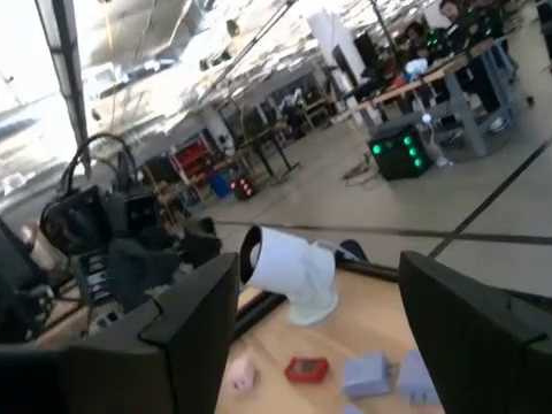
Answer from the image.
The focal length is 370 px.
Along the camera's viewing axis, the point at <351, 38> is 4.24 m out.
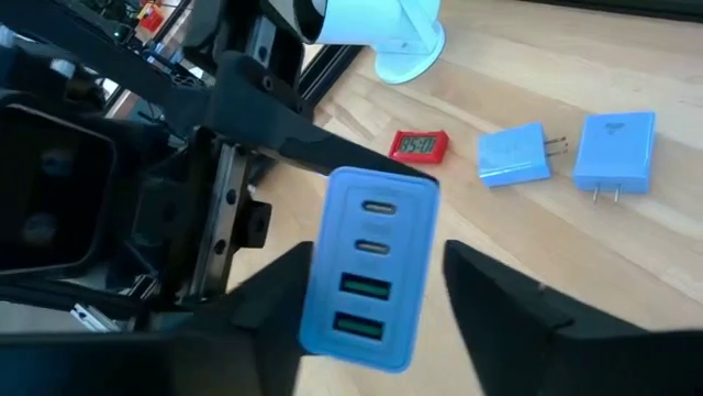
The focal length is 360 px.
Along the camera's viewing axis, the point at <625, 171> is 0.25 m out.
